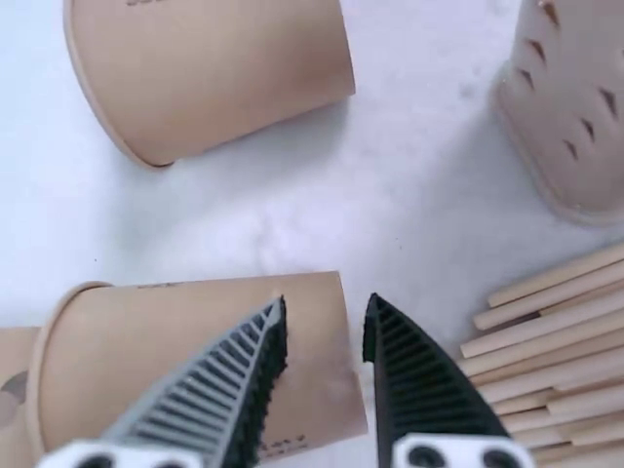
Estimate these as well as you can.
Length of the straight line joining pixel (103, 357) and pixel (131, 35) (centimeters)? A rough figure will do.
10 centimeters.
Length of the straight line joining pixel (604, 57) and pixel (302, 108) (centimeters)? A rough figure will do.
10 centimeters.
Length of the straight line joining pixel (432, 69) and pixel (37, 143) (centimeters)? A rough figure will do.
19 centimeters.
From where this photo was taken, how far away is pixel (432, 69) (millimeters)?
170 millimeters.
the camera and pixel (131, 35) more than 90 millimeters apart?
Yes.
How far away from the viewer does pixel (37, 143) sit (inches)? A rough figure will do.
9 inches.
